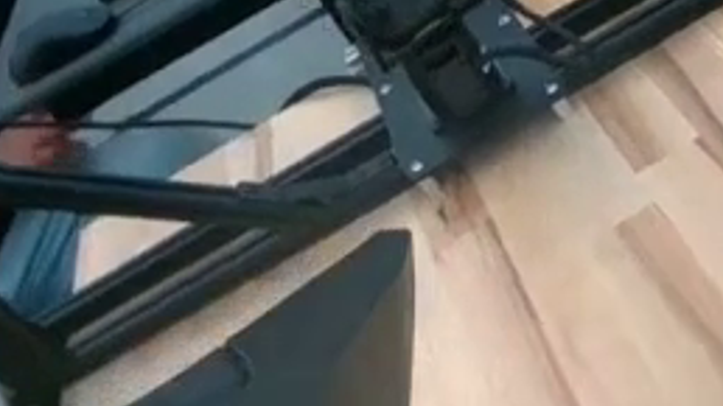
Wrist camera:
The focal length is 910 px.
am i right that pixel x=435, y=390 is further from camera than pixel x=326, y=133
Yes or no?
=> No
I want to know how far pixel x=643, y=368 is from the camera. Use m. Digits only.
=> 0.458
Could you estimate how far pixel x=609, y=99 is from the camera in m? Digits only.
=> 0.602
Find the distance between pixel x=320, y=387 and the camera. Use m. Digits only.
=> 0.069
